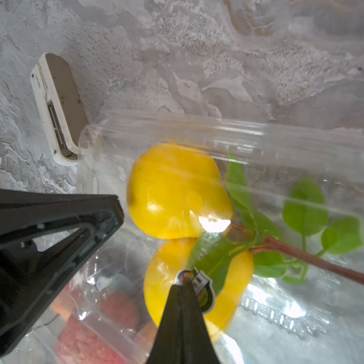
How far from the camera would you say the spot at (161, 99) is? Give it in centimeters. 17.2
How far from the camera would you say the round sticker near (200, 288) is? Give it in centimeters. 9.3
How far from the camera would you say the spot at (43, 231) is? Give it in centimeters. 9.3
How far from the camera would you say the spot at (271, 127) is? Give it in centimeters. 13.1
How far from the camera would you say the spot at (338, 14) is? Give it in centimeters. 10.9
